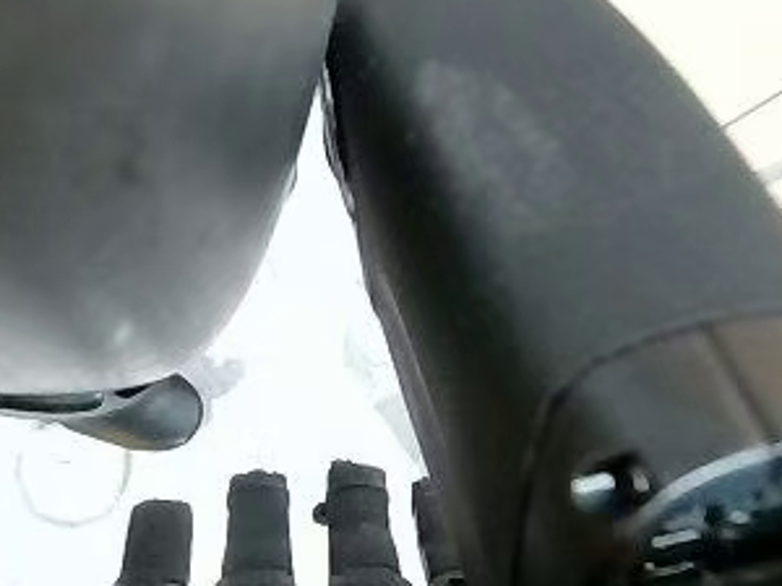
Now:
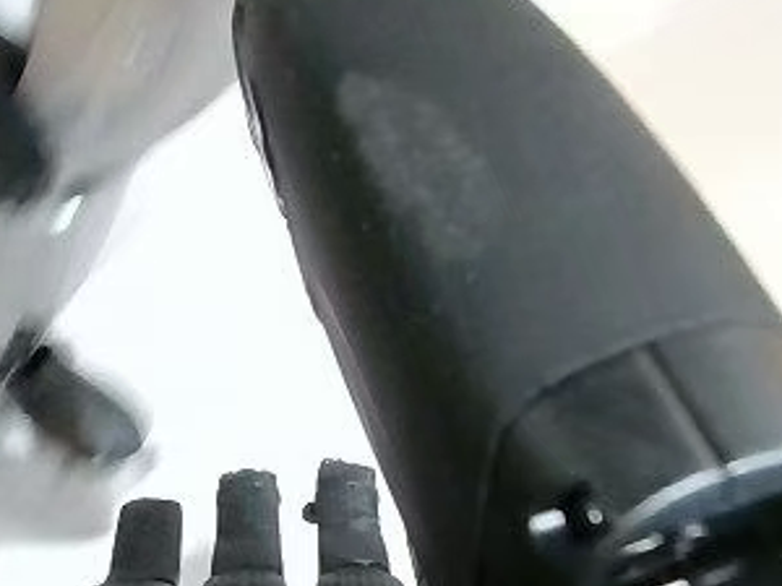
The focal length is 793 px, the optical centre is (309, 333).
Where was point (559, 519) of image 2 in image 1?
on the gripper
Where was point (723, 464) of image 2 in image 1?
on the gripper
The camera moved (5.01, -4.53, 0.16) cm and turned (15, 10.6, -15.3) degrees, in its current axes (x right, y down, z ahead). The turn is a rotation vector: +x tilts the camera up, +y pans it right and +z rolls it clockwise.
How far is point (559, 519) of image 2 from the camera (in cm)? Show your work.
In image 1: it moves with the camera, so can't triangulate
Estimated depth: about 4.8 cm
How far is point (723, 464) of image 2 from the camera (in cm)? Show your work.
In image 1: it moves with the camera, so can't triangulate
Estimated depth: about 4.5 cm
